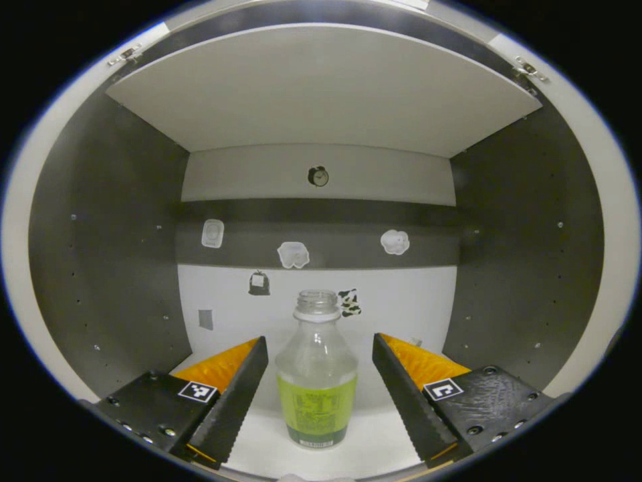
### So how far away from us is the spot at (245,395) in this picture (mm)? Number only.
83

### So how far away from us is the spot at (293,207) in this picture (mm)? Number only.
305

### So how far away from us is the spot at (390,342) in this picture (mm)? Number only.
130

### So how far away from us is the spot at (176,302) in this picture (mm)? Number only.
283

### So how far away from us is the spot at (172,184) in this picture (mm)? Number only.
273

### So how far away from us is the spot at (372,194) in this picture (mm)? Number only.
312

